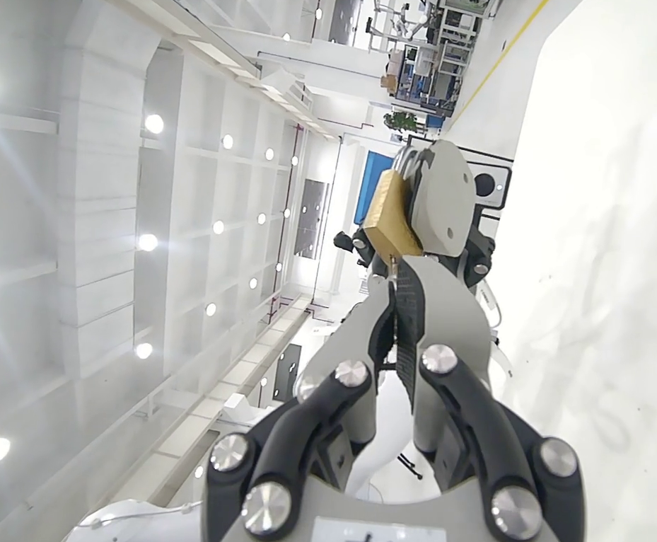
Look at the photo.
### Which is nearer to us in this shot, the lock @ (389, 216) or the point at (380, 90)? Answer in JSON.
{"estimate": "lock @ (389, 216)"}

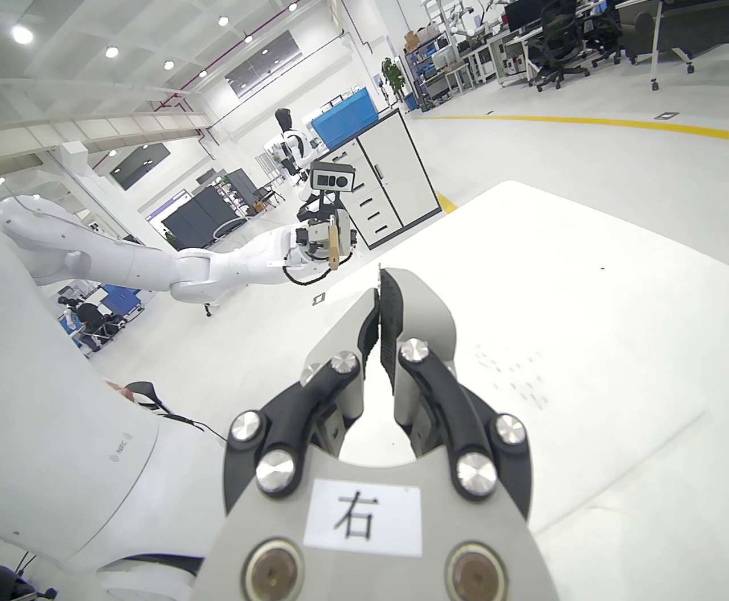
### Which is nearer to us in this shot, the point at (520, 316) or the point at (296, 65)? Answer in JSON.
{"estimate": "point at (520, 316)"}

